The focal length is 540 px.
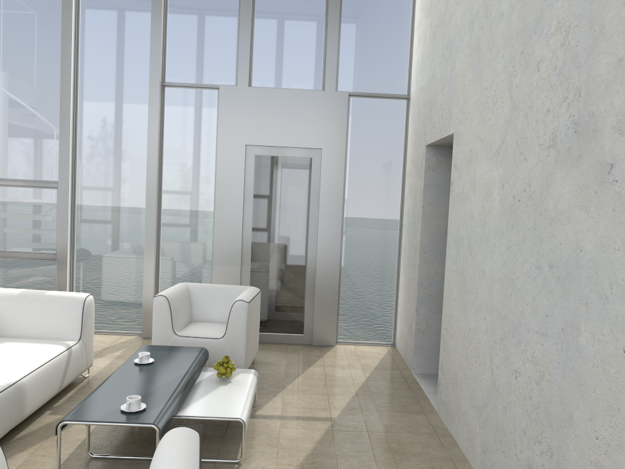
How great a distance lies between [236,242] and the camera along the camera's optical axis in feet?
18.8

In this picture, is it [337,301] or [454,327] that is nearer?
[454,327]

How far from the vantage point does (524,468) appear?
8.31 ft

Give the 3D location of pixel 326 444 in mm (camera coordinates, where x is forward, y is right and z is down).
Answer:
(3469, 92, 1344)

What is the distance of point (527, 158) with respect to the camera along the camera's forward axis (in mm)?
2670

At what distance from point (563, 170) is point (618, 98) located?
1.43ft

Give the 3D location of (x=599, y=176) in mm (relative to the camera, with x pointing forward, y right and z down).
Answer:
(2012, 1065, -214)

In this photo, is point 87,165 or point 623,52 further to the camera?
point 87,165

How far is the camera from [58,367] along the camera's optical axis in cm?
385

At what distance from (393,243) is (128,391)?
136 inches

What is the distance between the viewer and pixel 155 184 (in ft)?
18.6

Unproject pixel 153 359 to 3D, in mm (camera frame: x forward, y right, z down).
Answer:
(3735, -1097, 866)

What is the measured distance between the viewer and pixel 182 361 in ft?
12.4

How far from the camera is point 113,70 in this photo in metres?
5.71

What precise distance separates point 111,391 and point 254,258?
2774mm

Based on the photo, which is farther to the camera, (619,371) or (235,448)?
(235,448)

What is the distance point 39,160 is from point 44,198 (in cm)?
41

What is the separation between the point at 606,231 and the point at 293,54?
4.42m

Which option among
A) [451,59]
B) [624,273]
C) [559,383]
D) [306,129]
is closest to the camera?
[624,273]

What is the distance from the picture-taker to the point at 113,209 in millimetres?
5804

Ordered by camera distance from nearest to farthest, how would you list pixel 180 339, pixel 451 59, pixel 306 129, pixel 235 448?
pixel 235 448 < pixel 451 59 < pixel 180 339 < pixel 306 129

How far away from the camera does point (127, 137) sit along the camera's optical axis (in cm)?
576

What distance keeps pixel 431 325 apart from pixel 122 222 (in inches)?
133
